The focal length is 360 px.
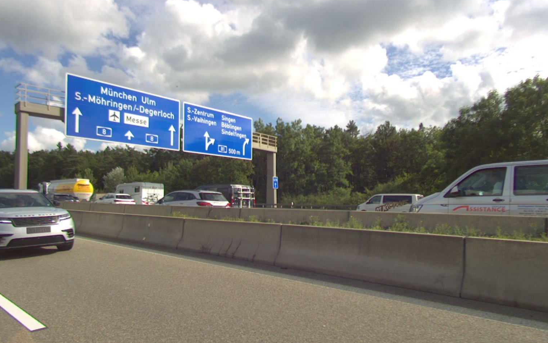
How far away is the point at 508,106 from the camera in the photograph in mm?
31019

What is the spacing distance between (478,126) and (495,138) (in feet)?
20.9

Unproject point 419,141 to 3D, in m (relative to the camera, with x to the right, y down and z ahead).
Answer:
(23.94, -4.73, 59.60)

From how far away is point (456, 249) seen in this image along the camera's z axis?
519cm

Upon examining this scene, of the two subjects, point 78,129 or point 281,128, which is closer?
point 78,129

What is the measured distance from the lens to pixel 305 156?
5193 cm

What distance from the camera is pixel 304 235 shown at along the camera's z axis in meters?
6.98

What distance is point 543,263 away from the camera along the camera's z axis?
448cm

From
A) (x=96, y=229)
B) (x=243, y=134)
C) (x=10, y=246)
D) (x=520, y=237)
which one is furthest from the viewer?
(x=243, y=134)

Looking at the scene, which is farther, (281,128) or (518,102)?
(281,128)

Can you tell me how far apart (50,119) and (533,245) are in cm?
2818

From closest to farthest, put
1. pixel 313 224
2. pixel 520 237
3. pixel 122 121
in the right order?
pixel 520 237, pixel 313 224, pixel 122 121

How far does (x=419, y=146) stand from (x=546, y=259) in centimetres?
5976

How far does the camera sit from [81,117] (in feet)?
84.1

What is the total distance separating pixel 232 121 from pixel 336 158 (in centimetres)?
1818

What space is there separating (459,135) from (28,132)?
33.1m

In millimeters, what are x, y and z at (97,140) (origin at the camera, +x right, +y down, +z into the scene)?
(-12817, -2139, 26324)

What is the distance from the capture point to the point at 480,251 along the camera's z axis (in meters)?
4.97

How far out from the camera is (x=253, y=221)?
31.1 ft

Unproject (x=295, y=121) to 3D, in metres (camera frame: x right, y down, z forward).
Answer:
(2.96, -6.50, 49.03)

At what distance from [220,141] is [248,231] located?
27.7 metres

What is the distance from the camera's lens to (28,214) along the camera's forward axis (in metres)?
10.8

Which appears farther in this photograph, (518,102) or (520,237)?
(518,102)
